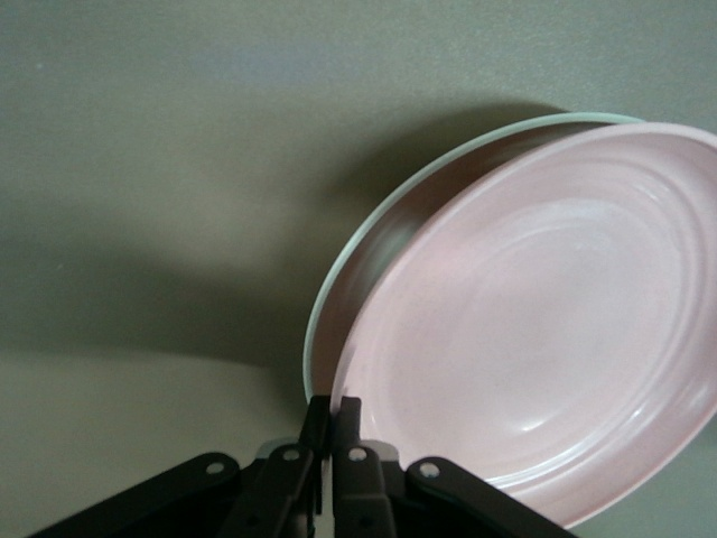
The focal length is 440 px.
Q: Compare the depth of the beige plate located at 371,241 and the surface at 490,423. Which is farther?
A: The surface at 490,423
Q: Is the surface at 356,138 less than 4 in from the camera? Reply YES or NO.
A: NO
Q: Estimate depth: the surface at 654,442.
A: 8.3 in
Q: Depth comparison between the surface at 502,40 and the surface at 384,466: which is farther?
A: The surface at 502,40
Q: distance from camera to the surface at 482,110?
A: 6.3 in
